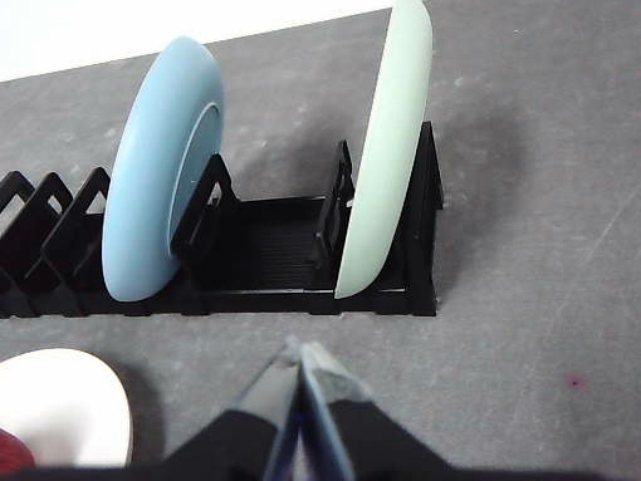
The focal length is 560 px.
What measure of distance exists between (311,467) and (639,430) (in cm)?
26.6

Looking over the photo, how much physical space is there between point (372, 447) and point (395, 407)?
0.280 metres

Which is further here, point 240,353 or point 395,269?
point 240,353

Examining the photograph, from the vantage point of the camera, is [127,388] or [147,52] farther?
[147,52]

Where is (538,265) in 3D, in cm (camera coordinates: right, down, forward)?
(15.0, 1.7, 39.7)

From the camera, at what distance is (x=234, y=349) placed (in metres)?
0.417

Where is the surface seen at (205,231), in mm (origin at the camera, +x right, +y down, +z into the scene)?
(-97, -7, 476)

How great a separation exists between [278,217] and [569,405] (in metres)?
0.271

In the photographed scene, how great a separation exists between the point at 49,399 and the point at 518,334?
1.115 feet

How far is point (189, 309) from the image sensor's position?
447 mm

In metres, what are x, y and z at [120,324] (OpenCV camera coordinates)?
(-0.167, 0.070, 0.468)

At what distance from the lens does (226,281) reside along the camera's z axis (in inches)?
18.00

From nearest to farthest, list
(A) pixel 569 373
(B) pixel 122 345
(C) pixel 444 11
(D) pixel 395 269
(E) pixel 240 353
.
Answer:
1. (A) pixel 569 373
2. (D) pixel 395 269
3. (E) pixel 240 353
4. (B) pixel 122 345
5. (C) pixel 444 11

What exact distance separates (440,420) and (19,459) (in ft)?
0.877

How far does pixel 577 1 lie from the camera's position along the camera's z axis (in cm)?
61.6

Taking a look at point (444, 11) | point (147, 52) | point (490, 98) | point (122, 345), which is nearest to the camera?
point (122, 345)

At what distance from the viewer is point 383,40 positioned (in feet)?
2.221

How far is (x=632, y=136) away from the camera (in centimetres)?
45.8

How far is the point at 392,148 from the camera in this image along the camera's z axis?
284mm

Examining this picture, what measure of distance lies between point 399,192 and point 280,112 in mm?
357

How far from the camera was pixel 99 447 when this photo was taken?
1.236 feet

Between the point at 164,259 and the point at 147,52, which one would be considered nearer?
the point at 164,259

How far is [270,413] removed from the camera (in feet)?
0.308
